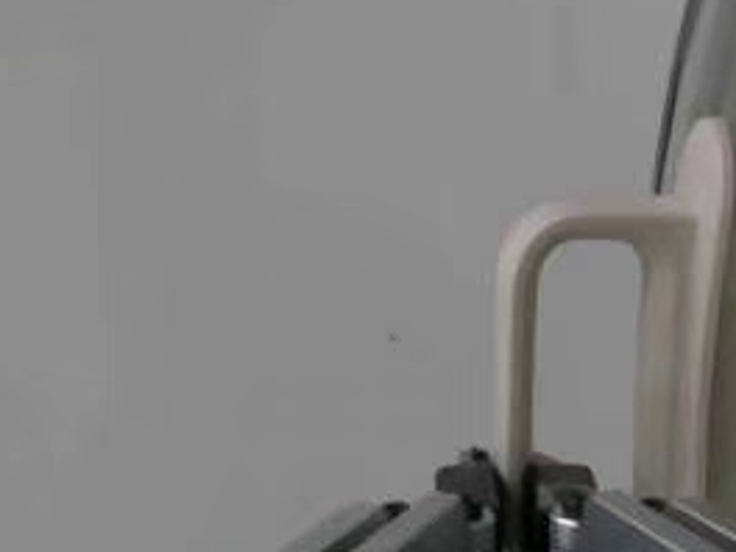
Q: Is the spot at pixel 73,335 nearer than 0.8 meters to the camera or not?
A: Yes
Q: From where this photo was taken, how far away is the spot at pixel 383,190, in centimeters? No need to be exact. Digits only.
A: 49
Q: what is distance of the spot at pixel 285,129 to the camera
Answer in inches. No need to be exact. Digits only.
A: 19
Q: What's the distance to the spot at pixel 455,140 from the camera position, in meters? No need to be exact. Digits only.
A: 0.48
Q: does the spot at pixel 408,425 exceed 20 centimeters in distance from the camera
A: Yes
